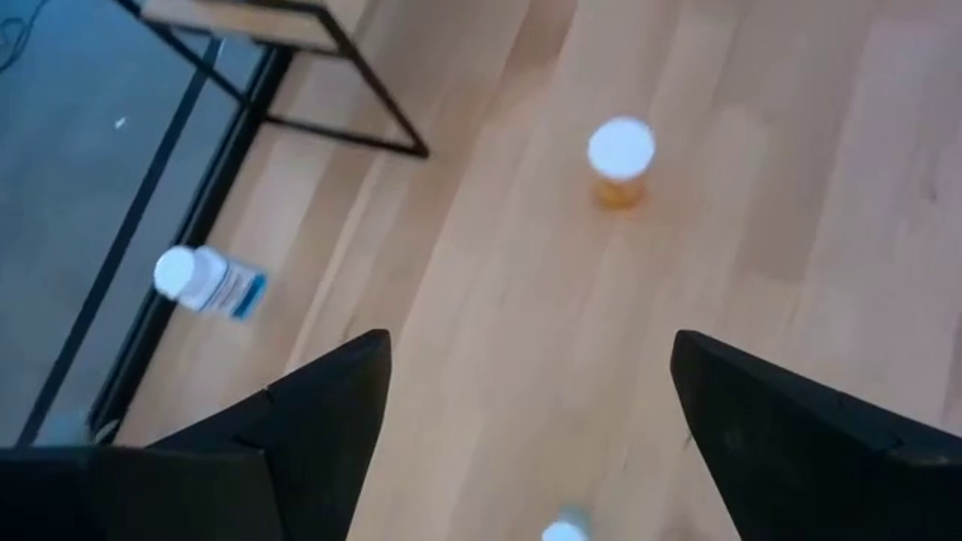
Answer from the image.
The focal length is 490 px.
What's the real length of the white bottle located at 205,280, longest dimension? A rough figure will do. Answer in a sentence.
It's about 0.09 m long.

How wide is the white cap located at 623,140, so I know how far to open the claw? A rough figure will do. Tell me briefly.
Best guess: 0.05 m.

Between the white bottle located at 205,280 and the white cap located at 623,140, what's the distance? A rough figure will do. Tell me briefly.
Close to 0.35 m.

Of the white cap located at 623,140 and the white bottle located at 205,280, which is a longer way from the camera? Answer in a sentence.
The white bottle is the more distant one.

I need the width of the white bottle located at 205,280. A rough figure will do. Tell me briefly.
Approximately 0.05 m.

